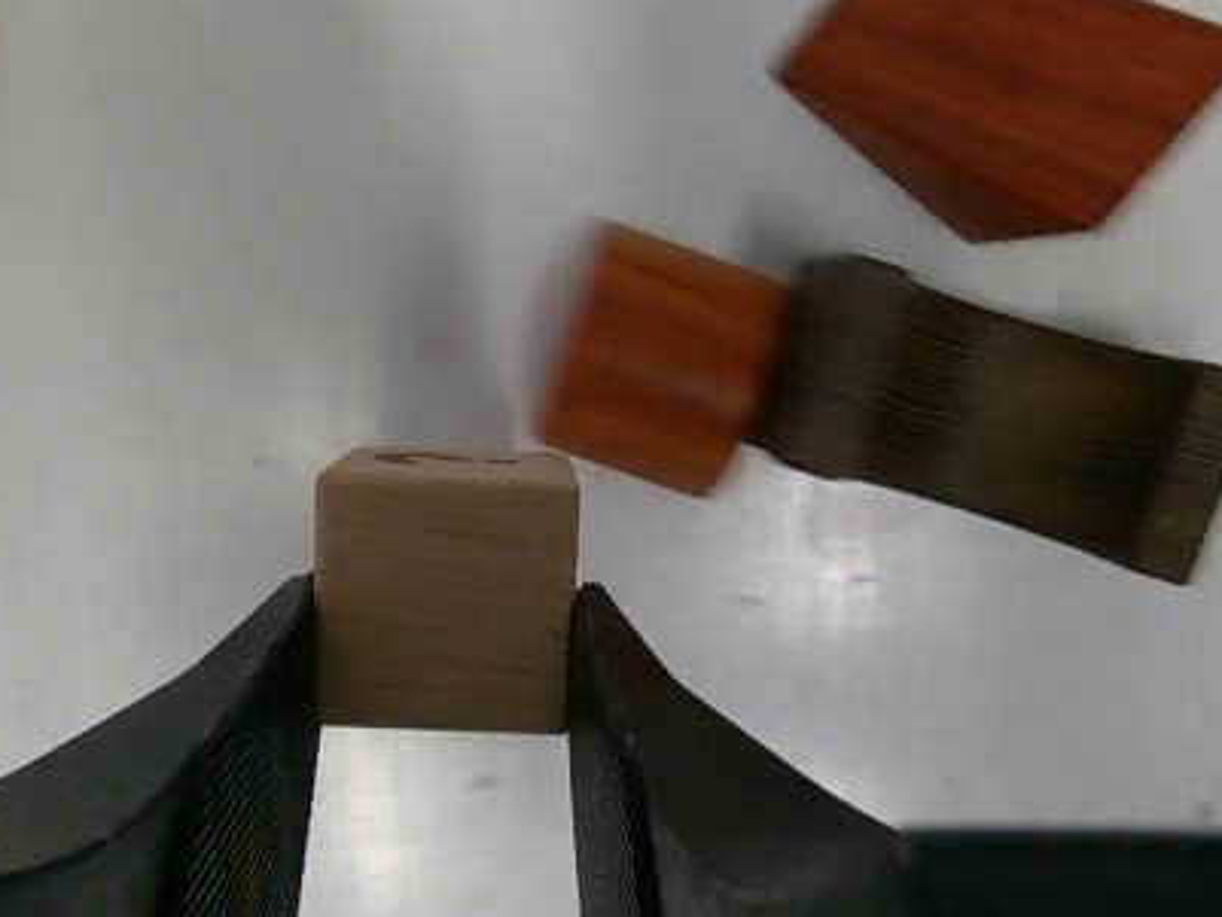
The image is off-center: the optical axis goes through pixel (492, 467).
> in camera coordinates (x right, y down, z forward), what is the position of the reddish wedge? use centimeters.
(6.9, -5.2, 15.7)
